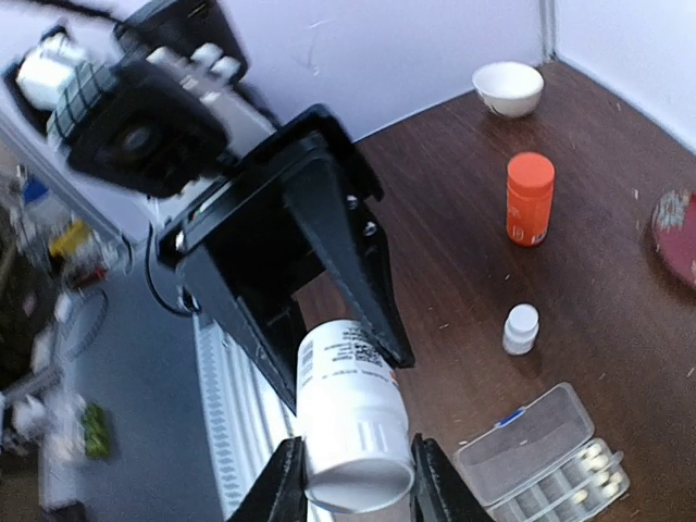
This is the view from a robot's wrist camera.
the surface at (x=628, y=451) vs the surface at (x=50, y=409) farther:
surface at (x=50, y=409)
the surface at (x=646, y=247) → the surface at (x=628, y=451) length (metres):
0.249
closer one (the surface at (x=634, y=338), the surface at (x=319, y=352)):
surface at (x=319, y=352)
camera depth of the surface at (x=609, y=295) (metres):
0.352
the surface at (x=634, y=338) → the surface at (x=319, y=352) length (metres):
0.381
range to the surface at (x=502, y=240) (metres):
0.438
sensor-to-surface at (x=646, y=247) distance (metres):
0.362
